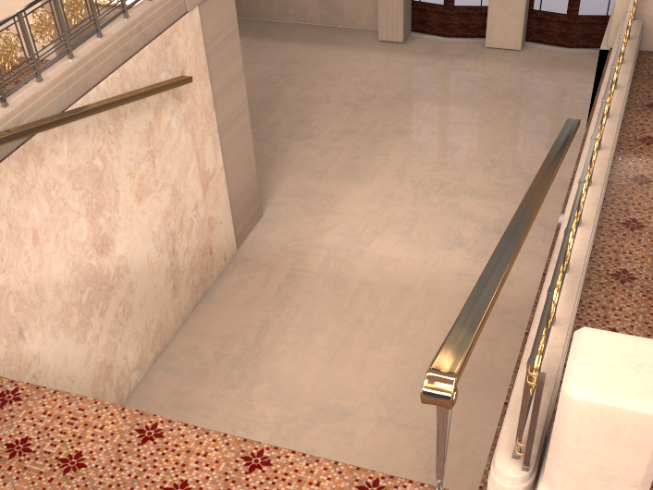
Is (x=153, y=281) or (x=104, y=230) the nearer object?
(x=104, y=230)

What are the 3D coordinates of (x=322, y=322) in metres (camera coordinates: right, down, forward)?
(-0.05, 0.86, 9.06)

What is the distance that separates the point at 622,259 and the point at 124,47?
478 cm

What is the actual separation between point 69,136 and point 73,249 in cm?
94

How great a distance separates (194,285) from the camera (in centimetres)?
931

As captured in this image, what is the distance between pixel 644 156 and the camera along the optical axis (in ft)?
18.7

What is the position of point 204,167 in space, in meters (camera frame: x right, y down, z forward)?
(-1.33, -0.83, 9.16)

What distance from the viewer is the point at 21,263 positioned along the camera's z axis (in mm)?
6484

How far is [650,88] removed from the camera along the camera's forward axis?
6520 millimetres

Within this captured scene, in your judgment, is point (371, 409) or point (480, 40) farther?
point (480, 40)

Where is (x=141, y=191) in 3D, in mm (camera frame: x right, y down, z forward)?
(-1781, -499, 8000)

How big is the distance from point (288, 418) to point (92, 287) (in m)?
2.23

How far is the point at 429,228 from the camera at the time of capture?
34.3ft

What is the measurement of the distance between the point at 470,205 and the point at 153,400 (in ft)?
16.2

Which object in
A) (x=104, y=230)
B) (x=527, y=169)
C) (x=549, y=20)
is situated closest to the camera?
(x=104, y=230)

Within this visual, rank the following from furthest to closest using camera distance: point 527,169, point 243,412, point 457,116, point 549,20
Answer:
point 549,20 > point 457,116 > point 527,169 > point 243,412

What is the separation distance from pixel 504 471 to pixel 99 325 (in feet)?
17.1

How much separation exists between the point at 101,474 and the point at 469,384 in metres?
5.14

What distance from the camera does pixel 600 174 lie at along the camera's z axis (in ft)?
16.6

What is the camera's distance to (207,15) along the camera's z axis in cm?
881

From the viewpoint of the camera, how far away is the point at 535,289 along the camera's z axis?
30.6ft

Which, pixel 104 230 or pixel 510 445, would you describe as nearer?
pixel 510 445

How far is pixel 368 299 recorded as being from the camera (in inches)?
368
